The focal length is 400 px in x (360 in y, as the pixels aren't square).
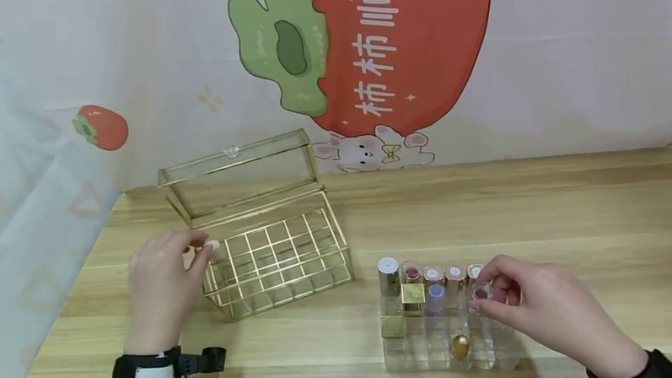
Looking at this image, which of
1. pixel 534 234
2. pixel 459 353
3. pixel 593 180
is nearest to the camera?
pixel 459 353

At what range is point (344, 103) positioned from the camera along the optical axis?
60.0 centimetres

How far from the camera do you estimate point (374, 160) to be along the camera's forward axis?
0.679 m

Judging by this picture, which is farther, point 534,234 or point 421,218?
point 421,218

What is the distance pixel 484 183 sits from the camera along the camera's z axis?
0.649 metres

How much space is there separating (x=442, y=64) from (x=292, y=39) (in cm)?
19.3

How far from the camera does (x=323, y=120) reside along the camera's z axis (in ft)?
1.956

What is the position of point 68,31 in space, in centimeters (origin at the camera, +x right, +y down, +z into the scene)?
(-36.3, -23.9, 53.8)

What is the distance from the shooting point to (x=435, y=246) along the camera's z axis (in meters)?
0.567

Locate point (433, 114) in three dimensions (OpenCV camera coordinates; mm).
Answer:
(144, -122, 584)

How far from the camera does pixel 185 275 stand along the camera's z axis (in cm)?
43.0

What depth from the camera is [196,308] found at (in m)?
0.565

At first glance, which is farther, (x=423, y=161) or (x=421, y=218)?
(x=423, y=161)

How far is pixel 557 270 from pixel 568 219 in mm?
241

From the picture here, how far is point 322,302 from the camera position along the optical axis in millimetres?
542

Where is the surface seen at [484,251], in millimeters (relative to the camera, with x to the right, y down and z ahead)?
(204, 95, 544)

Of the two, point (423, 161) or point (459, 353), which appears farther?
point (423, 161)

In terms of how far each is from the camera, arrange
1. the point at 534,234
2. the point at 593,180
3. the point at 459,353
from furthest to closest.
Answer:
the point at 593,180 > the point at 534,234 > the point at 459,353

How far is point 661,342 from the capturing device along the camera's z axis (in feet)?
1.440

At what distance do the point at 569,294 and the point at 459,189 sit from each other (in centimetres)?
32.1

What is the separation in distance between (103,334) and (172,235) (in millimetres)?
237

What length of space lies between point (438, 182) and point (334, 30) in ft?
1.043

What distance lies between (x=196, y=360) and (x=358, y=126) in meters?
0.412
